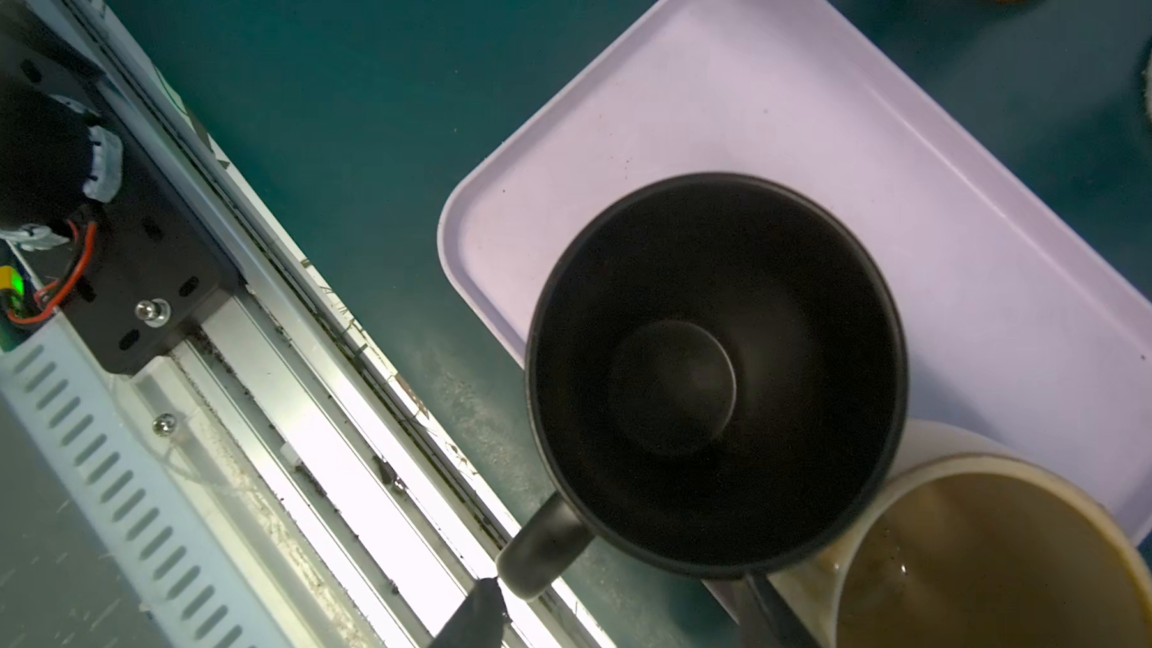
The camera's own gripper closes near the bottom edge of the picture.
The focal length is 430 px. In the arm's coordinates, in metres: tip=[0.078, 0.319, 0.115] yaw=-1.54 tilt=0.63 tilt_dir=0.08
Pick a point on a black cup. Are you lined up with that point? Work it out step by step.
Black cup: pixel (712, 376)
Where the gripper would land if it went straight down: (613, 511)
Error right in the image ≈ 0.045 m
Error up in the image ≈ 0.057 m
Image right, in the arm's axes = (cos(yaw), sin(yaw)) = (cos(-1.54), sin(-1.54)) = (0.031, -1.000)
Image up, in the arm's axes = (-sin(yaw), cos(yaw)) = (1.000, 0.031)
Move = error right × image right + error up × image up = 0.045 × (0.031, -1.000) + 0.057 × (1.000, 0.031) = (0.058, -0.043) m
New position = tip + move = (0.078, 0.319) + (0.058, -0.043) = (0.136, 0.276) m
Distance to move = √(0.058² + (-0.043)²) = 0.072 m
Lined up (within 0.02 m)? 0.072 ≥ 0.02, so no
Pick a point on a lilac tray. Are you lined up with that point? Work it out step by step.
Lilac tray: pixel (857, 131)
Where the gripper would land if it went straight down: (613, 511)
Error right in the image ≈ 0.124 m
Error up in the image ≈ 0.173 m
Image right, in the arm's axes = (cos(yaw), sin(yaw)) = (cos(-1.54), sin(-1.54)) = (0.031, -1.000)
Image up, in the arm's axes = (-sin(yaw), cos(yaw)) = (1.000, 0.031)
Move = error right × image right + error up × image up = 0.124 × (0.031, -1.000) + 0.173 × (1.000, 0.031) = (0.177, -0.119) m
New position = tip + move = (0.078, 0.319) + (0.177, -0.119) = (0.255, 0.200) m
Distance to move = √(0.177² + (-0.119)²) = 0.213 m
Lined up (within 0.02 m)? 0.213 ≥ 0.02, so no
